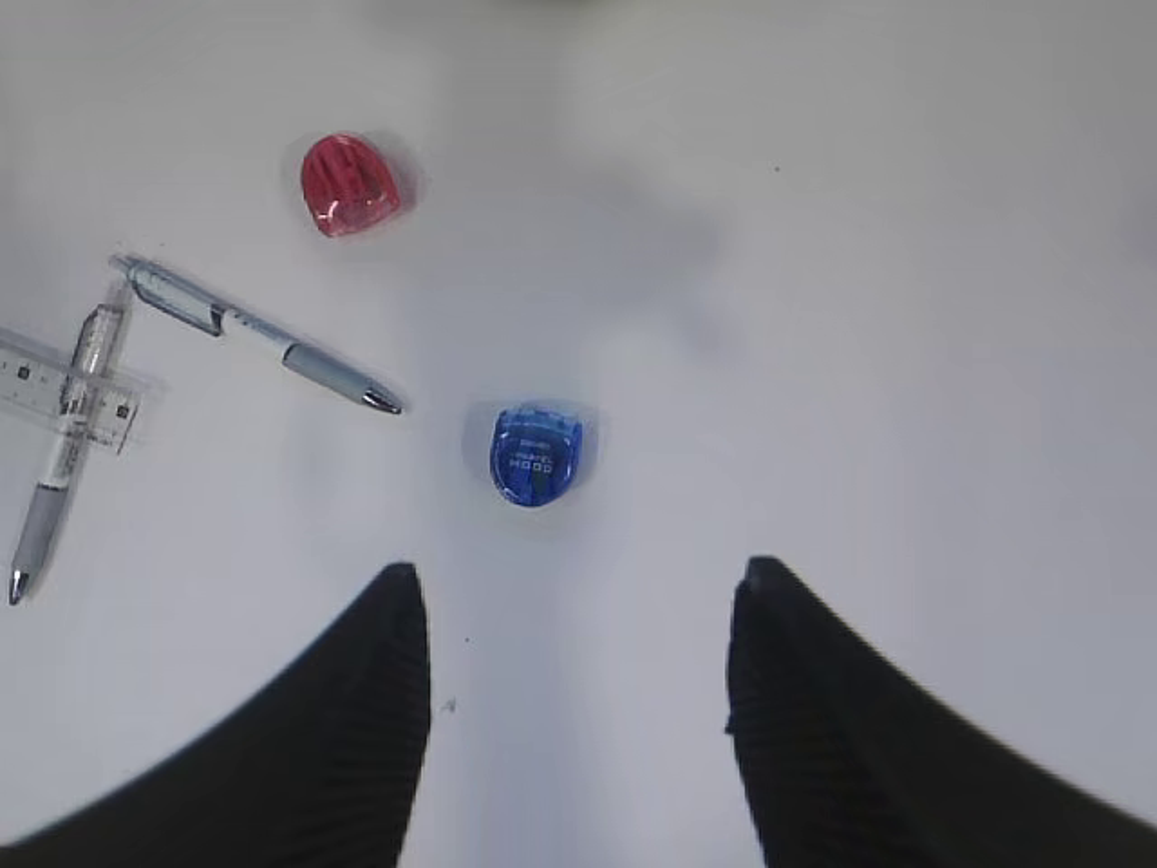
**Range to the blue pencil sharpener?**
14.6 inches

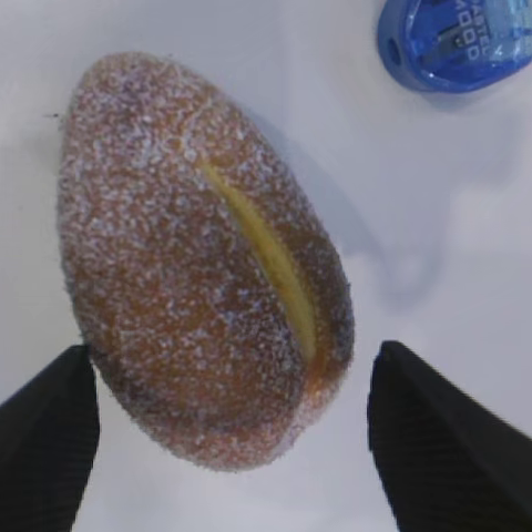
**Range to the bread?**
4.3 inches

